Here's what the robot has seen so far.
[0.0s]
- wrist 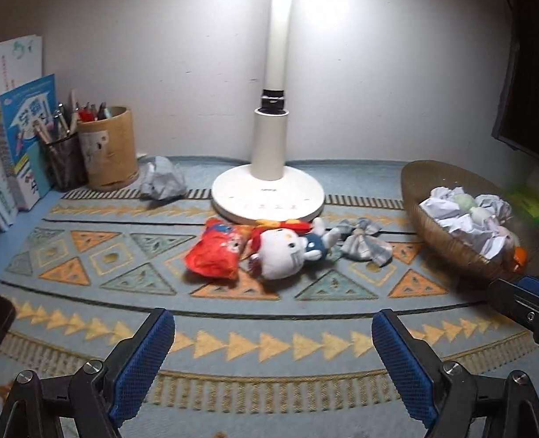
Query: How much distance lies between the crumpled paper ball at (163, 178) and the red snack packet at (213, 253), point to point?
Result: 15.3 centimeters
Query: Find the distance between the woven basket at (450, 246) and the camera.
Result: 23.3 centimeters
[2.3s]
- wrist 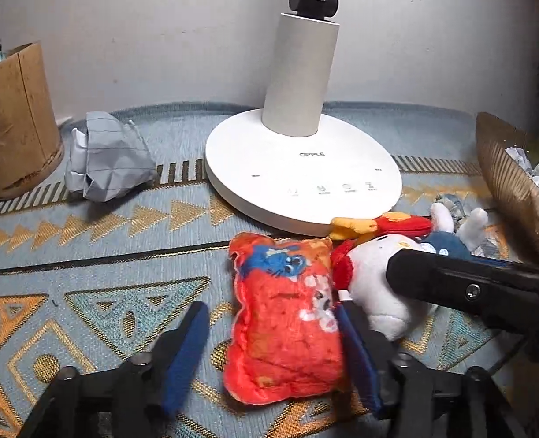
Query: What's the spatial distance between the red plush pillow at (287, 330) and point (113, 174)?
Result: 13.6 centimeters
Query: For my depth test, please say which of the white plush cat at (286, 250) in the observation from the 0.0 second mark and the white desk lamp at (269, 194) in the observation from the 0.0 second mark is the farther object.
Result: The white desk lamp
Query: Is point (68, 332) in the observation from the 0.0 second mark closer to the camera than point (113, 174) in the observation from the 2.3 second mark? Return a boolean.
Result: False
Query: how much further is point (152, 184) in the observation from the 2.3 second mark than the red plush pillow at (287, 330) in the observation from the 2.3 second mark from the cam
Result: 8.2 centimeters
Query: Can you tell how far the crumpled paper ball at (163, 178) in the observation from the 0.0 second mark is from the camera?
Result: 34.2 centimeters
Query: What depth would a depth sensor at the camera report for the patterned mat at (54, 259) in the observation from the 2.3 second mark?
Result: 12.8 centimeters
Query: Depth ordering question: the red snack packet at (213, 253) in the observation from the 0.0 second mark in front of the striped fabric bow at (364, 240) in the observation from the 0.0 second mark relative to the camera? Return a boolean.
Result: True
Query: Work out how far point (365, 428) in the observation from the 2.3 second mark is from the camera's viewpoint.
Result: 8.9 centimeters
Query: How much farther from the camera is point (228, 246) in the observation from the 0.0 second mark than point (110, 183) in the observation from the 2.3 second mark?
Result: 11.6 centimeters
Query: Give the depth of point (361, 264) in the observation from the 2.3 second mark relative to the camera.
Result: 11.9 centimeters
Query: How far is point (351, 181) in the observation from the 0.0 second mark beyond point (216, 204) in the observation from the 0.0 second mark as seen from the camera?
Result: 10.0 centimeters
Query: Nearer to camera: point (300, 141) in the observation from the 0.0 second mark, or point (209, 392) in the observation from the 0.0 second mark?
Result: Point (209, 392) in the observation from the 0.0 second mark
